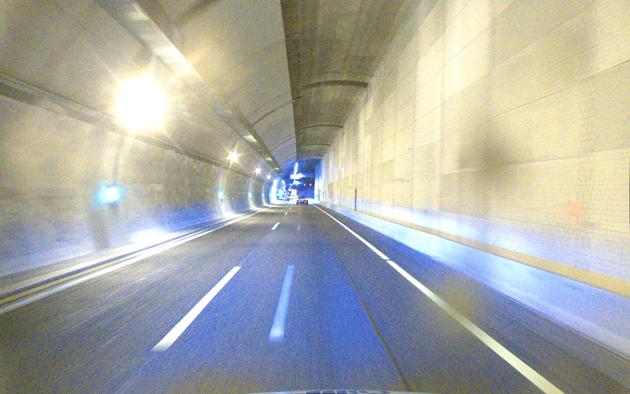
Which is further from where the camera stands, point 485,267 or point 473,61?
point 473,61

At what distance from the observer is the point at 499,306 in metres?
7.30

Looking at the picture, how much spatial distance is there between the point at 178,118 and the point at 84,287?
11821 millimetres

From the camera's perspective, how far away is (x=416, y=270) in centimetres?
1069

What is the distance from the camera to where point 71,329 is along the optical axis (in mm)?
5953

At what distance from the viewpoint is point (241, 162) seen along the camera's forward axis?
41.3m

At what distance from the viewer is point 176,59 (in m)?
14.6

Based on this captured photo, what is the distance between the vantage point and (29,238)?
33.1 ft

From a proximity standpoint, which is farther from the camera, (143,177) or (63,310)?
(143,177)

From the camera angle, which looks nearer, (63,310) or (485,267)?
(63,310)

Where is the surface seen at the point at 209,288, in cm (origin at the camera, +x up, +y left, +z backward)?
(-147, 181, -866)

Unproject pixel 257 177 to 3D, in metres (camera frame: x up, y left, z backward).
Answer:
(1.71, 7.13, -60.09)

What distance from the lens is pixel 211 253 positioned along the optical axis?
13664mm

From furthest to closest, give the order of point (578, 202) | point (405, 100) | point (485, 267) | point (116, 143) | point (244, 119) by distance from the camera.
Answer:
point (244, 119) → point (405, 100) → point (116, 143) → point (485, 267) → point (578, 202)

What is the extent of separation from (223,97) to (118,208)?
7499mm

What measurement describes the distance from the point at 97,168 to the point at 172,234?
537cm

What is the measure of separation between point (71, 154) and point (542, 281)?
10.3m

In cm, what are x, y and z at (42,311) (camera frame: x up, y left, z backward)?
(-144, 358, -682)

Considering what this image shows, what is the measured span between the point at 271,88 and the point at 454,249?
712 inches

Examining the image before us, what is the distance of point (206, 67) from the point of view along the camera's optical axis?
17464 millimetres

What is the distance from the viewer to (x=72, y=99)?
11564 mm

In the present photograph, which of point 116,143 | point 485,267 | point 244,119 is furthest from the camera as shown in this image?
point 244,119

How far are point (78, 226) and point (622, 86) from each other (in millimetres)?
11302
